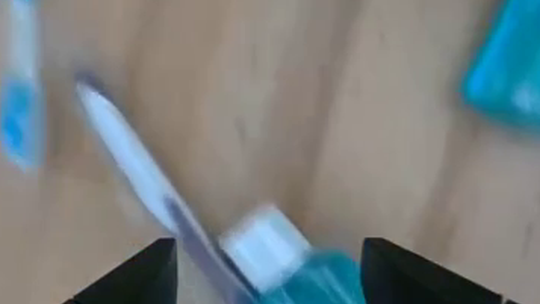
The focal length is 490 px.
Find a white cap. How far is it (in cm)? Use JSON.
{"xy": [265, 245], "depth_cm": 15.0}
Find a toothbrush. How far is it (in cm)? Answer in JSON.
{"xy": [18, 124], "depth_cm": 17.7}
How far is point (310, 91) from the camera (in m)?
0.165
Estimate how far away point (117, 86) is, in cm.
17.5
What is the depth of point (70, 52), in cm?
17.8
